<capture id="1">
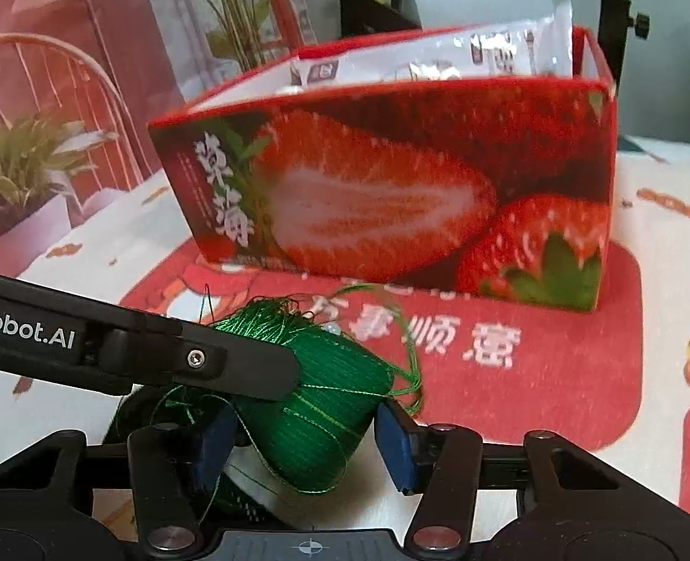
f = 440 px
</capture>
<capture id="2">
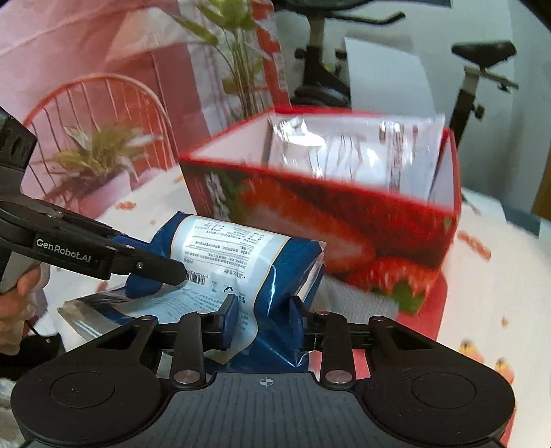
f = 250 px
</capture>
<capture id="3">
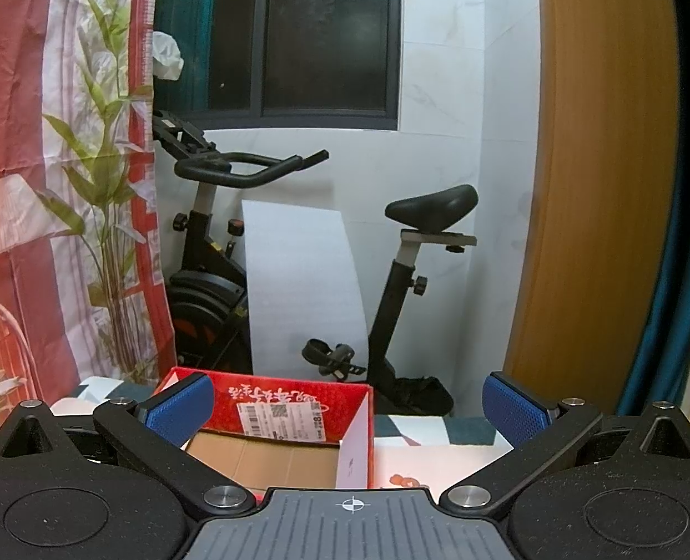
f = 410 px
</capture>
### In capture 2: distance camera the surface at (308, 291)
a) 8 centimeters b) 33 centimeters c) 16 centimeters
c) 16 centimeters

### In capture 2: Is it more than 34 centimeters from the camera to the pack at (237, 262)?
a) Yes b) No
b) No

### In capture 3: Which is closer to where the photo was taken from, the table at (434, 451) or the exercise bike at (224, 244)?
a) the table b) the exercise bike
a) the table

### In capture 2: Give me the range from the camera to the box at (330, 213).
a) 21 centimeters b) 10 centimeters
a) 21 centimeters

